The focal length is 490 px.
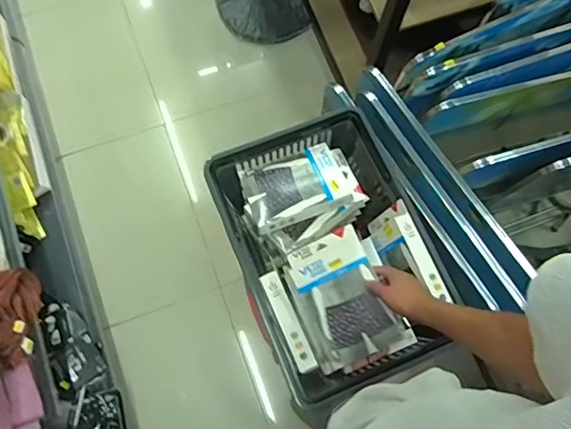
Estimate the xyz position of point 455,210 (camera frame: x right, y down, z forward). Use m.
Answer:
(0.339, -0.009, 0.979)

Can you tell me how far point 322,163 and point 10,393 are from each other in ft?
2.52

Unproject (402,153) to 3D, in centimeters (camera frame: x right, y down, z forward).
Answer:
(24.3, -12.7, 101.8)

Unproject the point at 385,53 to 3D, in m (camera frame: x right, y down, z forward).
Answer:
(0.319, -0.517, 1.575)

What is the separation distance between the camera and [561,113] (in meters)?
1.47

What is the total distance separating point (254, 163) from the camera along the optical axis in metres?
0.97

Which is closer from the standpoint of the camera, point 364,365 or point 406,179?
point 364,365

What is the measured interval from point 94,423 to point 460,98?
1.22 metres

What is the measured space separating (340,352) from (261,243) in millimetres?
312

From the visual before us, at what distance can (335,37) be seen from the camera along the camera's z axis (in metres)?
1.80

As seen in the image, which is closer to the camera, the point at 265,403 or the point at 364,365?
the point at 364,365

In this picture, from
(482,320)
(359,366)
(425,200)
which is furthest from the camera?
(425,200)

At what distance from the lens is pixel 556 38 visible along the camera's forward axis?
118.1 cm

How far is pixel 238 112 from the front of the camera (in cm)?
183.9

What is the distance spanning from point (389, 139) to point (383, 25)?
1.493 ft

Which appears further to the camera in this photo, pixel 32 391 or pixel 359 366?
pixel 32 391

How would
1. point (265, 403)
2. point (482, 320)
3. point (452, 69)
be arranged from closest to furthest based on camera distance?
1. point (482, 320)
2. point (452, 69)
3. point (265, 403)

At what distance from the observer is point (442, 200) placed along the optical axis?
0.98 metres

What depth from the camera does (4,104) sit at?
5.192 feet

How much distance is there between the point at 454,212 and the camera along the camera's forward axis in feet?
3.21

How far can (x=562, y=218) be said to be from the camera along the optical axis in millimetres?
1638

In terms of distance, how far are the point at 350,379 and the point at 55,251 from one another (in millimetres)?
1051

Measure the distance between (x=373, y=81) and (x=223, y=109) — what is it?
0.85 meters
